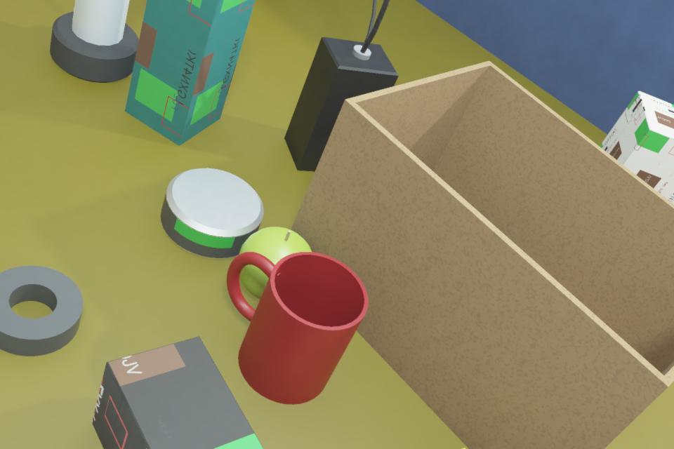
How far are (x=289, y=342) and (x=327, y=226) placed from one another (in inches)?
5.40

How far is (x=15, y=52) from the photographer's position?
30.86 inches

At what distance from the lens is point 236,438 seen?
1.552 ft

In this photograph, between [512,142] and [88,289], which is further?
[512,142]

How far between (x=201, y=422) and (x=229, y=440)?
0.020 meters

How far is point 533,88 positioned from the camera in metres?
1.121

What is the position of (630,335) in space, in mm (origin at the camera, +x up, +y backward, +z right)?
(-100, -709, 265)

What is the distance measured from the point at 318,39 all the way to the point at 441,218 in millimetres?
512

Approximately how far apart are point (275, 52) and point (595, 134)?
45.7cm

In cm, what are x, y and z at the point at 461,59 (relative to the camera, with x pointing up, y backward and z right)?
(23.3, -111.2, 17.6)

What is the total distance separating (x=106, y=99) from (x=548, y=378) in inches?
19.57

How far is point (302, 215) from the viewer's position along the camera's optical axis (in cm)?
67.1

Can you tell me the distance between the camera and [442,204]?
0.563 m

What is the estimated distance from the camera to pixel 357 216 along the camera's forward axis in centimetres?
62.6

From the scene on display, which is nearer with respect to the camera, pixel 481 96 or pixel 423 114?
pixel 423 114

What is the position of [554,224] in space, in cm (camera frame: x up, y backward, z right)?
(0.0, -73.0, 20.2)

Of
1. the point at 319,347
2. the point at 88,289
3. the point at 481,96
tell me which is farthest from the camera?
the point at 481,96

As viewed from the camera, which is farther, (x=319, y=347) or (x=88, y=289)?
(x=88, y=289)

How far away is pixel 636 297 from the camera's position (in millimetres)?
695

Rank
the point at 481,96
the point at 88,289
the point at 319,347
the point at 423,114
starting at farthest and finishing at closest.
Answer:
1. the point at 481,96
2. the point at 423,114
3. the point at 88,289
4. the point at 319,347

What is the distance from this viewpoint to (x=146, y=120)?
766mm

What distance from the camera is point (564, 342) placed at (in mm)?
526

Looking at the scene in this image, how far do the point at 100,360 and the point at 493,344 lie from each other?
28.2 centimetres
